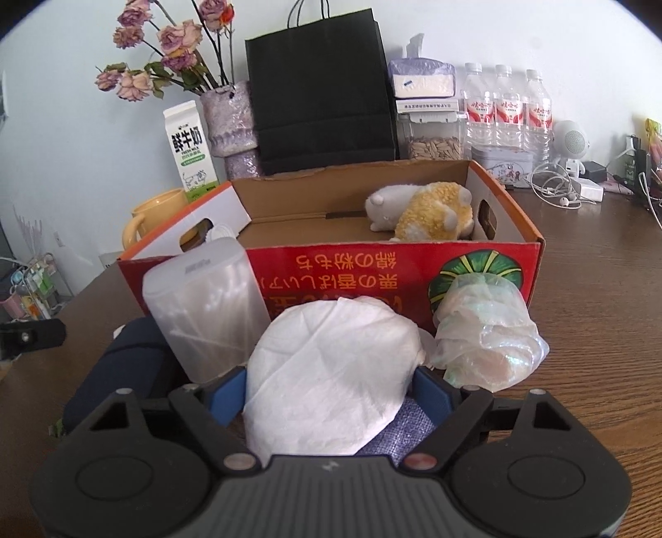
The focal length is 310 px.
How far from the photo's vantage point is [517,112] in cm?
41.3

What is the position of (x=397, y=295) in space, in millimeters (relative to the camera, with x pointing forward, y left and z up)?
(182, -39, 2)

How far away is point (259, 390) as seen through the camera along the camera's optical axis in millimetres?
125

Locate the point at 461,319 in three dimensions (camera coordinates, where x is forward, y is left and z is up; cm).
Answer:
(13.6, -6.1, -1.0)

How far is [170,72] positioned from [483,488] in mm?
776

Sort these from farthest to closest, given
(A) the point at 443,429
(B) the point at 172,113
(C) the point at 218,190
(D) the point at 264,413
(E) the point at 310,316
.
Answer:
1. (B) the point at 172,113
2. (C) the point at 218,190
3. (E) the point at 310,316
4. (D) the point at 264,413
5. (A) the point at 443,429

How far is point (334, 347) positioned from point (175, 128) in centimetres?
57.1

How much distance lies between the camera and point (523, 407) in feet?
0.237

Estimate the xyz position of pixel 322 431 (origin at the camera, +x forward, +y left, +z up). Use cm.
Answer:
(11.7, 0.4, -5.4)

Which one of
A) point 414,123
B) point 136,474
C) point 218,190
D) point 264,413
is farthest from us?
point 414,123

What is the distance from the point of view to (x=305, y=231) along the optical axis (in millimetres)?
375

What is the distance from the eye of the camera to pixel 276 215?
415 mm

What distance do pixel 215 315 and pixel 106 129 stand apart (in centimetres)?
100.7

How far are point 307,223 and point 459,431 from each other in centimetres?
35.8

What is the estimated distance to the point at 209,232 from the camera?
341 mm

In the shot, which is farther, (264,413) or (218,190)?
(218,190)

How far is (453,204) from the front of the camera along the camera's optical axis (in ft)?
0.844

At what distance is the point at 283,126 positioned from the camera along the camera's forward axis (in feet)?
1.635

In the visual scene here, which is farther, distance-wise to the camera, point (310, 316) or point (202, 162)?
point (202, 162)

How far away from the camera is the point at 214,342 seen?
0.545ft

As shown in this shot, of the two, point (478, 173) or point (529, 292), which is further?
point (478, 173)

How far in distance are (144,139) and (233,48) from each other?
1.274ft

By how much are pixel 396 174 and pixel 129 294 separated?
1.191 ft
